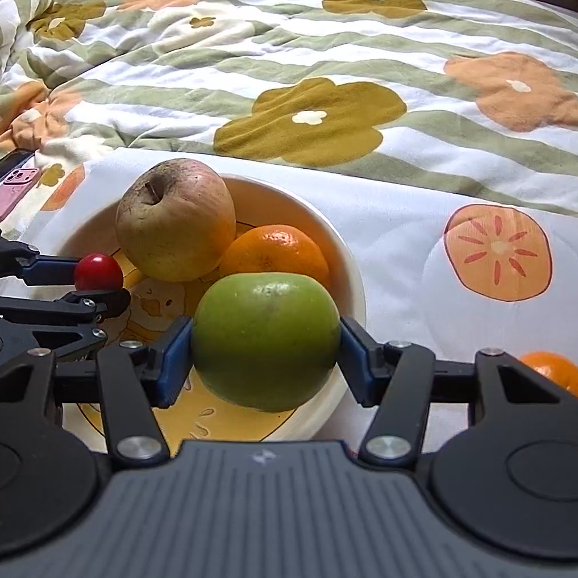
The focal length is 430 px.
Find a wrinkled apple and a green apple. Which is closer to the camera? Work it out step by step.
Wrinkled apple: at (175, 219), depth ≈ 21.8 cm
Green apple: at (266, 341), depth ≈ 11.9 cm
Comparison: 11.9 < 21.8
Closer: green apple
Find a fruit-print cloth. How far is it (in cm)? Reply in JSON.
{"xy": [456, 285], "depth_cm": 24.3}
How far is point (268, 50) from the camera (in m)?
0.838
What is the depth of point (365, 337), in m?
0.118
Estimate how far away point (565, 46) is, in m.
0.726
